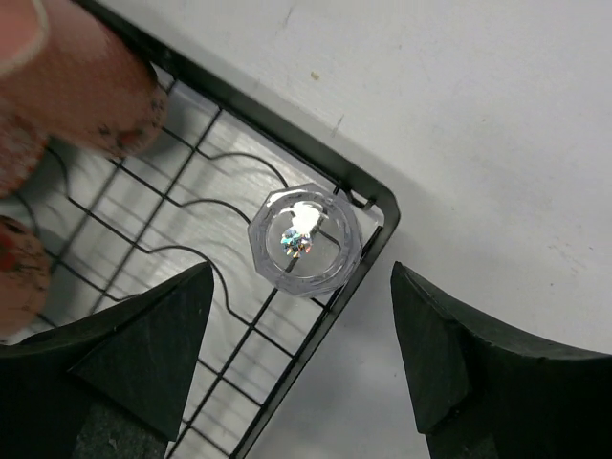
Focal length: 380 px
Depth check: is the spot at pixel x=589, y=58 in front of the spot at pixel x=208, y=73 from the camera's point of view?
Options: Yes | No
No
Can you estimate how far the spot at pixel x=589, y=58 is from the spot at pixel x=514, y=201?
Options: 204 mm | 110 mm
110 mm
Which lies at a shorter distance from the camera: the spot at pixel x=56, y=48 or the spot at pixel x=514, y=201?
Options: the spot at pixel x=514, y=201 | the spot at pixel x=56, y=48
the spot at pixel x=56, y=48
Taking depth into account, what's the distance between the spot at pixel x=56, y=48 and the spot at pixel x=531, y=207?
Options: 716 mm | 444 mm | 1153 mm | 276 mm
276 mm
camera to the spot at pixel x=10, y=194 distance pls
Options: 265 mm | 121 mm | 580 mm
265 mm
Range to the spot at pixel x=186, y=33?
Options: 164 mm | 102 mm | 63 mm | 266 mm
266 mm
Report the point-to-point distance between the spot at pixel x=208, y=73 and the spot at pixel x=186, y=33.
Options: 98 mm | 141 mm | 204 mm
98 mm
